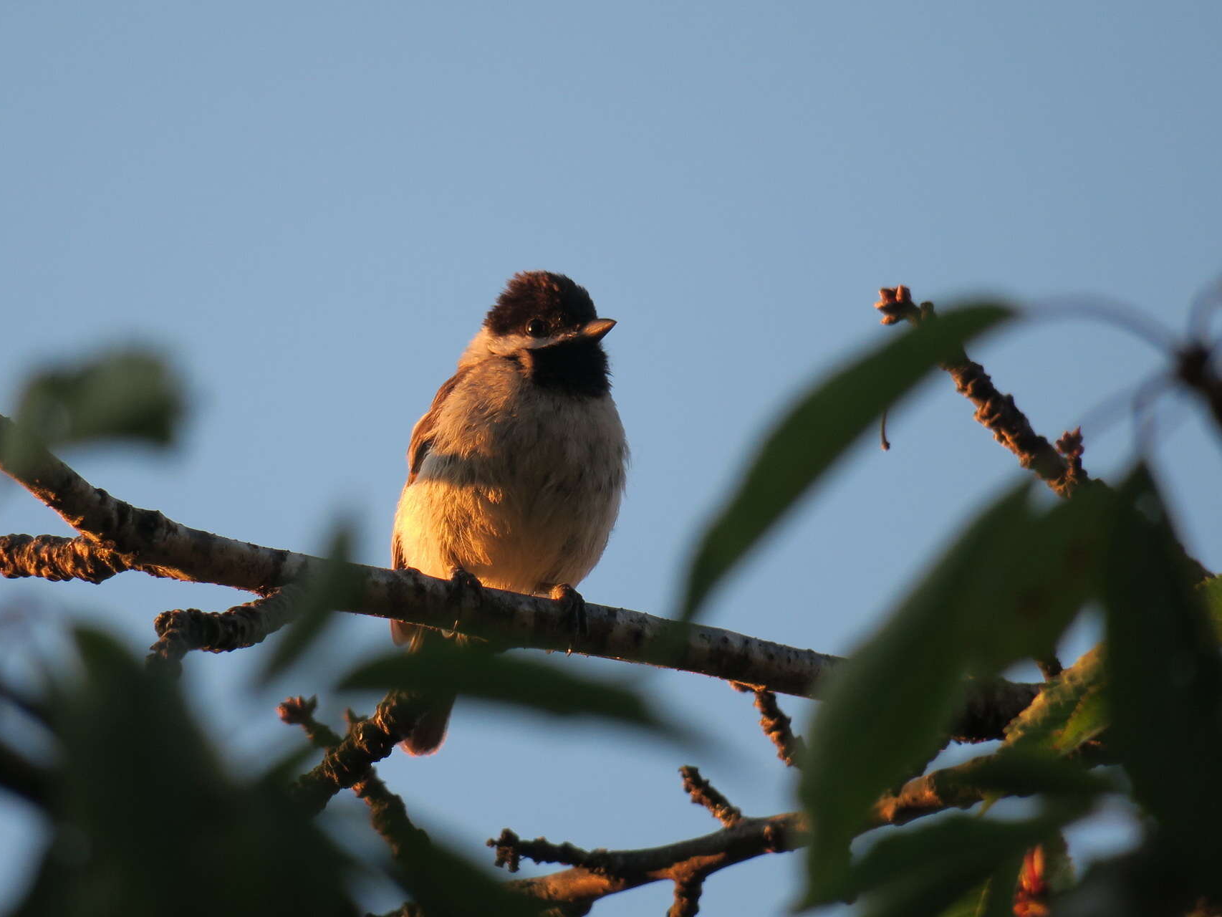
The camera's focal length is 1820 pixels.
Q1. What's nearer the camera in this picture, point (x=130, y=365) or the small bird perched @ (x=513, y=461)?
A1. It's point (x=130, y=365).

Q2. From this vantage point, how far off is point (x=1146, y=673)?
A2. Looks like 7.3 inches.

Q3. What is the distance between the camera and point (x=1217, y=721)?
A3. It's about 7.3 inches away.

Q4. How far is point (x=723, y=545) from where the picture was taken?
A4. Roughly 7.4 inches from the viewpoint.

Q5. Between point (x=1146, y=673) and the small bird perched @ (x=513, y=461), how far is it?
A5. About 9.3 inches.

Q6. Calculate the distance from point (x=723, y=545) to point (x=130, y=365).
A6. 2.6 inches

